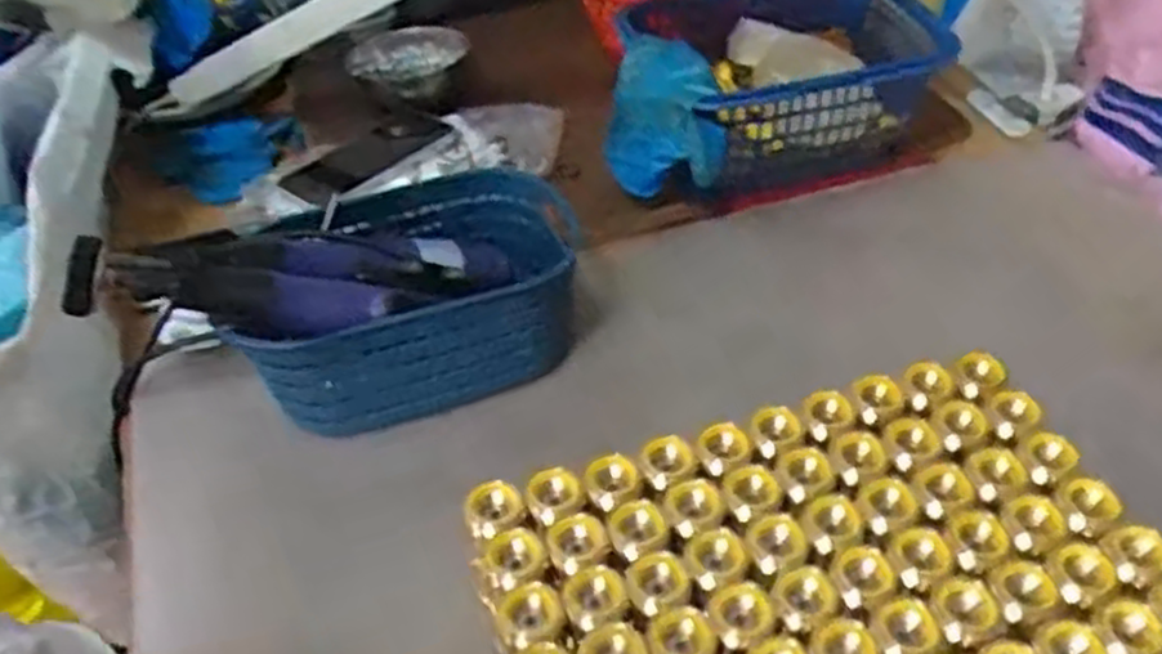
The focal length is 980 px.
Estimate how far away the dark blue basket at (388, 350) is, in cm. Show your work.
Opposite edges: (223, 337), (581, 235)
True size ≈ 26.2 cm
Apparent size = √((581 - 223)² + (337 - 235)²) = 372 px
Depth = focal length × true size / apparent size = 980 × 26.2 / 372 = 69.0 cm
